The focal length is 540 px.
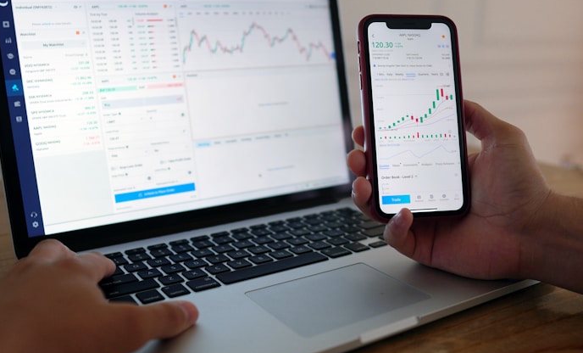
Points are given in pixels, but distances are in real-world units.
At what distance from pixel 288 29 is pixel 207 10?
0.13m

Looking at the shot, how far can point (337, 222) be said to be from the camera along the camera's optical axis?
71 cm

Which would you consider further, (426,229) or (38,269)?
(426,229)

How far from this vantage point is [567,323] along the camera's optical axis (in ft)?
1.56

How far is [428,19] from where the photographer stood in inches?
24.2

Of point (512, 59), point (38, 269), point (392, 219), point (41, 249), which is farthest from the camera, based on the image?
point (512, 59)

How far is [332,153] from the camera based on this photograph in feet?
2.65

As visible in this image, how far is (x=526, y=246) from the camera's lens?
1.80 feet

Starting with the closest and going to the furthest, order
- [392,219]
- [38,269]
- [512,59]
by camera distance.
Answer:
[38,269] < [392,219] < [512,59]

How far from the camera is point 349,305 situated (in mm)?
479

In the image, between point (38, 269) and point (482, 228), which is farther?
point (482, 228)

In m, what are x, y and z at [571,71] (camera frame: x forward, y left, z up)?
(2.19, -1.10, 0.41)

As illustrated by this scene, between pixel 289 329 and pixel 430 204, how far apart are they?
0.80 ft

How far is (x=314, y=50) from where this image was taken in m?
0.81

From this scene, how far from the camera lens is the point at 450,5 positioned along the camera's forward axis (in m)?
1.75

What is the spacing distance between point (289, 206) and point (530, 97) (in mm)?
1601

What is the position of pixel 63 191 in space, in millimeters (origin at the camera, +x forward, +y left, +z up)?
(604, 261, -17)

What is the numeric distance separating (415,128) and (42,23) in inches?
17.1

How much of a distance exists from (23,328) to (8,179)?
0.97ft

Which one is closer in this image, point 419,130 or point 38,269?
point 38,269

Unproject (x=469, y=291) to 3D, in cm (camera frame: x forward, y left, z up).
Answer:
(51, -17, -11)

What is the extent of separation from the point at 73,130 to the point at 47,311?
0.32 m

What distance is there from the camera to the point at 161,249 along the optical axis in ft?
1.96
